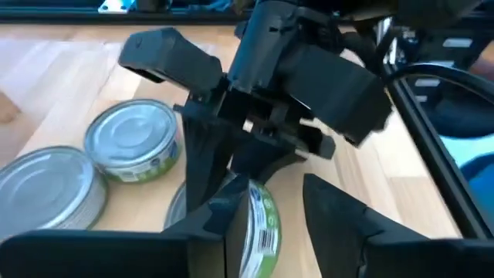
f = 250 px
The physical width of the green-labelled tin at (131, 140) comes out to 8 centimeters.
